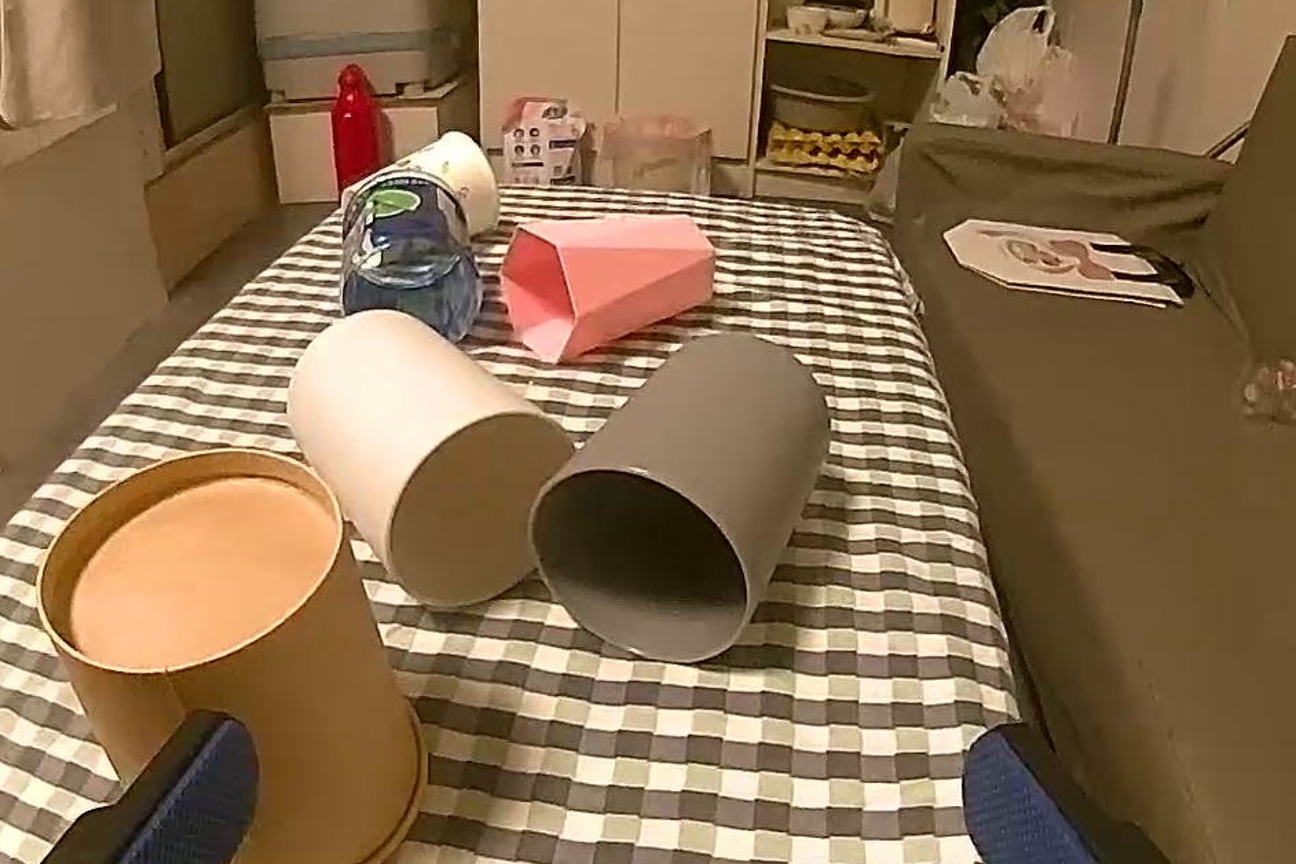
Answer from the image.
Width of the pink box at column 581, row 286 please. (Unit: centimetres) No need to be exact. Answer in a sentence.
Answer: The pink box at column 581, row 286 measures 6 centimetres across.
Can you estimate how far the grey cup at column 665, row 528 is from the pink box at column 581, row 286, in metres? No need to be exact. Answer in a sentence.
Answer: The segment joining the pink box at column 581, row 286 and the grey cup at column 665, row 528 has a length of 0.14 metres.
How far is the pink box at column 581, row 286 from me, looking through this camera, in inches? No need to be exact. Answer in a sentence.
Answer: The pink box at column 581, row 286 appears at a camera distance of 15 inches.
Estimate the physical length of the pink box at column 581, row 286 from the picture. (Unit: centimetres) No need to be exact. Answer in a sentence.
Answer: At its longest, the pink box at column 581, row 286 measures roughly 11 centimetres.
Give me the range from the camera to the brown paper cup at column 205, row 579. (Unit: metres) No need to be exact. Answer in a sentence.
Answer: Relative to the camera, the brown paper cup at column 205, row 579 sits at a depth of 0.17 metres.
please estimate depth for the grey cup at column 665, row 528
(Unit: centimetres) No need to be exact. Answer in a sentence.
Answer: From the viewpoint of this photo, the grey cup at column 665, row 528 is 30 centimetres away.
